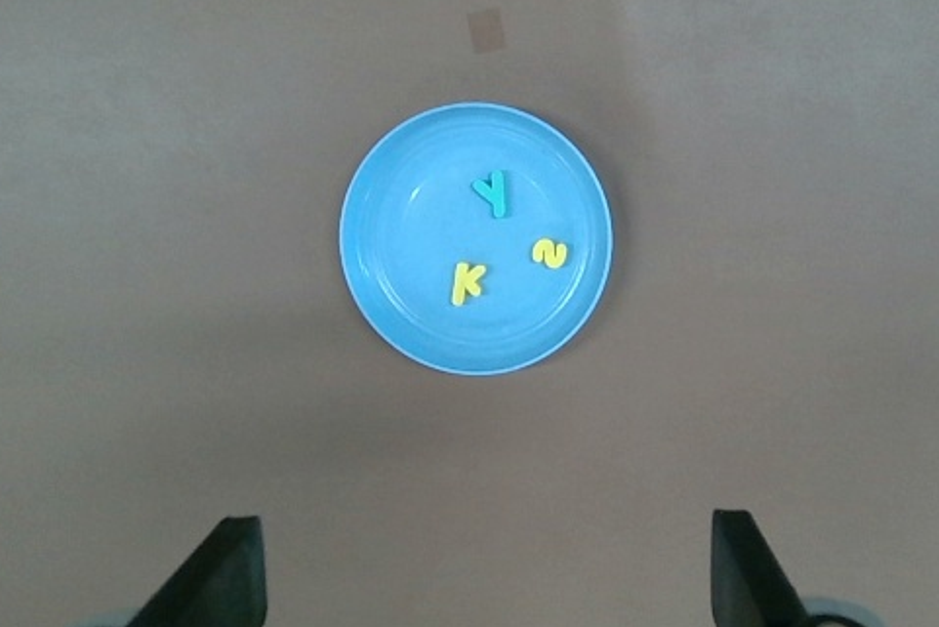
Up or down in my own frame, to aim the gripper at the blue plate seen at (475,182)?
Up.

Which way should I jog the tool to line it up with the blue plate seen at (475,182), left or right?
Left.

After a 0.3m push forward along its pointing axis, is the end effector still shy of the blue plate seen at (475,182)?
Yes.

